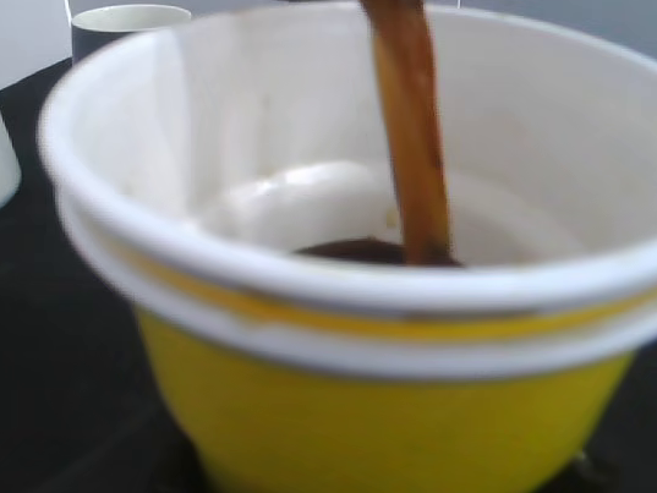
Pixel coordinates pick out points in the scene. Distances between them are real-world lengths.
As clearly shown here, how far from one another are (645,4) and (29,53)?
548 mm

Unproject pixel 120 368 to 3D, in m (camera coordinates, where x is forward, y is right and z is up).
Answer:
(0.248, -0.084, -0.049)

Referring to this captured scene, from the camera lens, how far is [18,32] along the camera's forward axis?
0.57 metres

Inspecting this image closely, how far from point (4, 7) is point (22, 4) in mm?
25

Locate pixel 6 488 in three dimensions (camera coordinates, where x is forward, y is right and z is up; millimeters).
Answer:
(207, -107, -80)

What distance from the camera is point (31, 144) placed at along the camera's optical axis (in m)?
0.43

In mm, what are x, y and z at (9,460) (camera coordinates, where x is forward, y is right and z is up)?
(216, -111, -74)

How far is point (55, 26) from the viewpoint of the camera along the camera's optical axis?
614 millimetres

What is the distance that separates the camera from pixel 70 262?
313 millimetres

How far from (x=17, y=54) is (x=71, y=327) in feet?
1.33

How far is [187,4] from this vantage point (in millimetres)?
638

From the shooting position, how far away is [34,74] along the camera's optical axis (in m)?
0.59

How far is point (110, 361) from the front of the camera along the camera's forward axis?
0.25 m

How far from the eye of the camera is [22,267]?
0.31 m

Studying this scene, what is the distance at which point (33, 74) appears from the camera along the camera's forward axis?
59.0 cm
